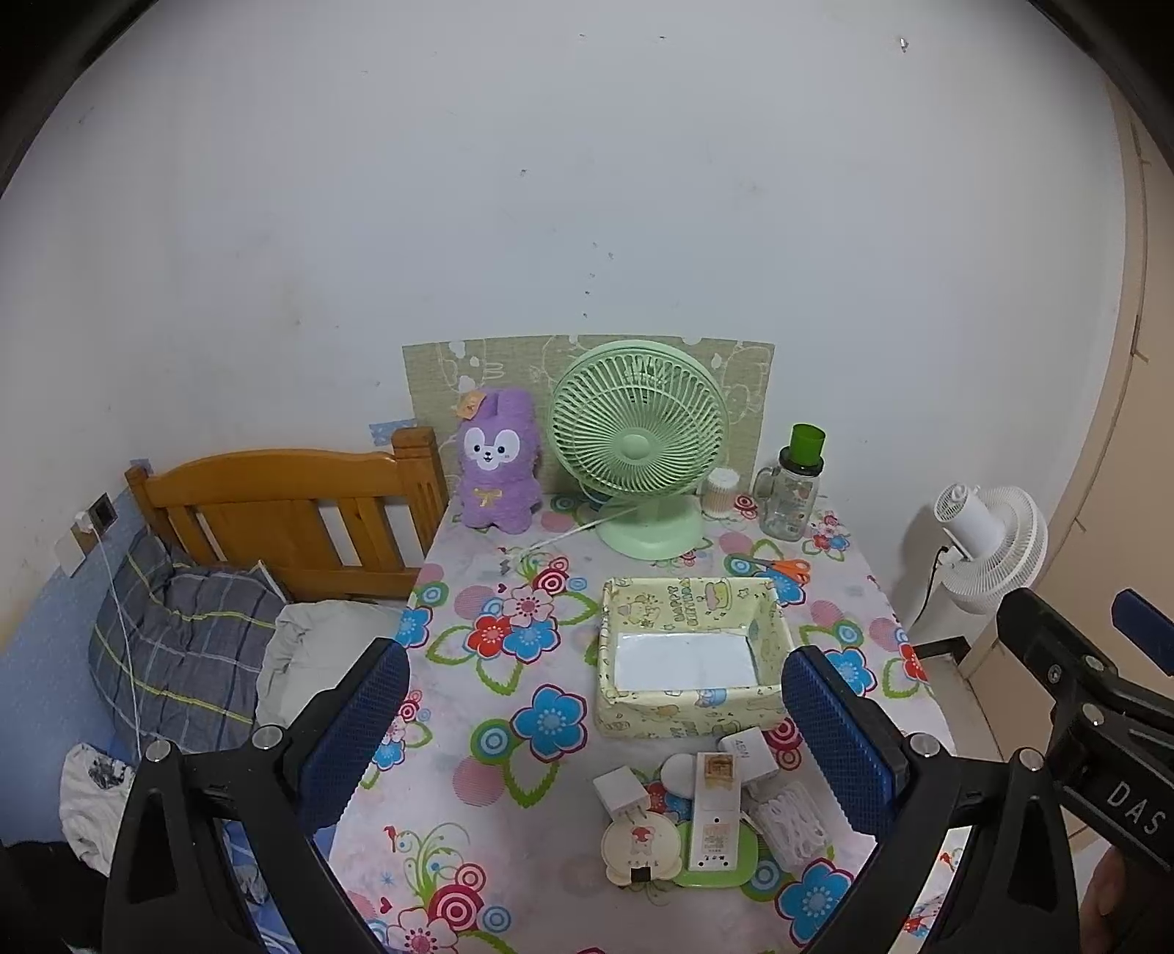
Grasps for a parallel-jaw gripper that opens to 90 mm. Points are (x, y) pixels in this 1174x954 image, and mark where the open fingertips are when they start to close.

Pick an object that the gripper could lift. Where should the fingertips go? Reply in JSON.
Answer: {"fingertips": [[677, 817], [744, 818]]}

